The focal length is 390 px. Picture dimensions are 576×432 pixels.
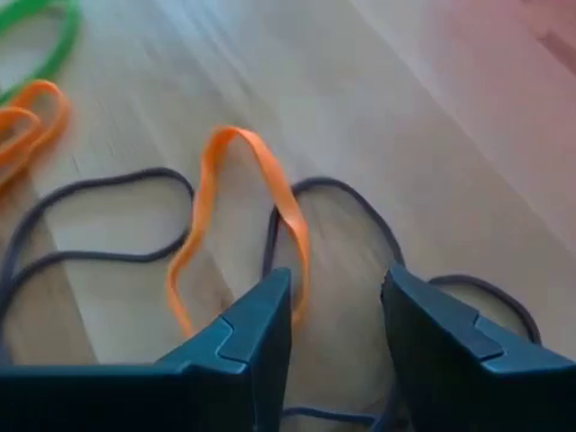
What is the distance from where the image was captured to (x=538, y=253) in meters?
0.11

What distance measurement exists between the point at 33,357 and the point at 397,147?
0.13 metres

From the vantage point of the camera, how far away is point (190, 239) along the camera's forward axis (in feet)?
0.40

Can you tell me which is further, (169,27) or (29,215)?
(169,27)

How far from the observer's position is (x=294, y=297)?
11.4 centimetres

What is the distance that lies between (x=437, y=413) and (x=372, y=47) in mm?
120

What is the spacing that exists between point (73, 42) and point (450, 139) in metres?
0.15

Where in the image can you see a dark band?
(94, 245)

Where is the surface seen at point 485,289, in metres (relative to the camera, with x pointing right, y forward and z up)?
(0.056, 0.108, -0.021)

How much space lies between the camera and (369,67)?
13.7 cm

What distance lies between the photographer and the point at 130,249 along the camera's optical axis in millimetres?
127

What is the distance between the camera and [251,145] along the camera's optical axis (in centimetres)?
12.6

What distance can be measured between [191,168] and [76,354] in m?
0.07

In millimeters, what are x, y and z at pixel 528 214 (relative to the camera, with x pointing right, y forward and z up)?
(72, 113, 1)

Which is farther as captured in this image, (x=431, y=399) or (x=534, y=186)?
(x=534, y=186)

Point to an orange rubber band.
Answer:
[238, 210]

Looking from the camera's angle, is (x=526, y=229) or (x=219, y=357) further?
(x=526, y=229)

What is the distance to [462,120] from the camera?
126 millimetres

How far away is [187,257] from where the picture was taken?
0.12 metres
